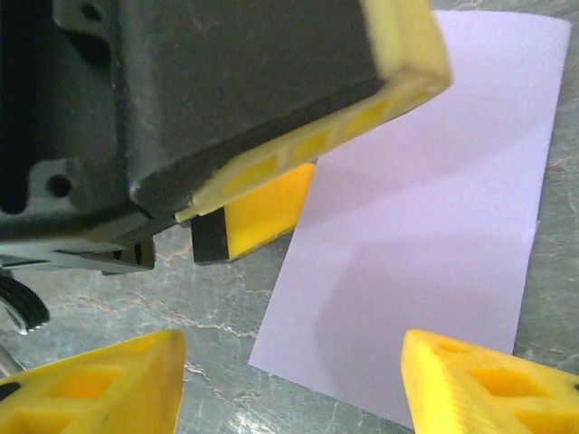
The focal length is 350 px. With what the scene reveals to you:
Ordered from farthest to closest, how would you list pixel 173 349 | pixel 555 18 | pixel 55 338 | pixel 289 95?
pixel 55 338 → pixel 555 18 → pixel 173 349 → pixel 289 95

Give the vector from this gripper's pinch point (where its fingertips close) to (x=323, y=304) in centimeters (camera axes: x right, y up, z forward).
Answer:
(1.5, -1.0, 8.5)

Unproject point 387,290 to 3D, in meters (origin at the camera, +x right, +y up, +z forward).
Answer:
(0.045, -0.036, 0.167)

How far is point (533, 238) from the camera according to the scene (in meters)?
0.149

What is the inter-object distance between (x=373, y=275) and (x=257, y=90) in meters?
0.142

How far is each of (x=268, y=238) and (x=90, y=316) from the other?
0.573ft

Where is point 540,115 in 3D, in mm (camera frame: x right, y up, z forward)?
(117, 47, 166)

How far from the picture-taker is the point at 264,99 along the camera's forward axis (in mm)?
45

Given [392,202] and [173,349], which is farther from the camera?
[392,202]

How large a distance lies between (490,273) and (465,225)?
24 millimetres

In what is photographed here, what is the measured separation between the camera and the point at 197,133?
4.3cm

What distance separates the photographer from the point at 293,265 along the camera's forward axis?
192 mm

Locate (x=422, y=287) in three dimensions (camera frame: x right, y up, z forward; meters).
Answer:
(0.059, -0.033, 0.161)

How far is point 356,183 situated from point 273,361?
0.103 m

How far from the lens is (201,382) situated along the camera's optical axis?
0.193m

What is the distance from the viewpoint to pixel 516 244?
0.151 m

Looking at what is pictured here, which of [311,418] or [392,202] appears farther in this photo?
[392,202]

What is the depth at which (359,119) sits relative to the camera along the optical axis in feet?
0.207

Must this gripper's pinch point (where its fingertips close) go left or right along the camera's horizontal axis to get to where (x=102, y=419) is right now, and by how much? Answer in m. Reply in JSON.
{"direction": "left", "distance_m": 0.031}

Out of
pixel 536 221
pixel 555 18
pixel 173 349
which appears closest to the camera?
pixel 173 349

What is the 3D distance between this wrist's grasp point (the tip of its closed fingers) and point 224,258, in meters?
0.076

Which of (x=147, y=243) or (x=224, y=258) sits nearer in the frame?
(x=147, y=243)

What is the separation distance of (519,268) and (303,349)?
104 mm

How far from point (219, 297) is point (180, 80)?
7.11 inches

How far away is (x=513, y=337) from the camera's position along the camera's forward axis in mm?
139

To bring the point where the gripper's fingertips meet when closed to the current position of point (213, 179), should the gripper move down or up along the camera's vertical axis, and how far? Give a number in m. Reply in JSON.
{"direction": "up", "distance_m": 0.040}

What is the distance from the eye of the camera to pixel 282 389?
17.2cm
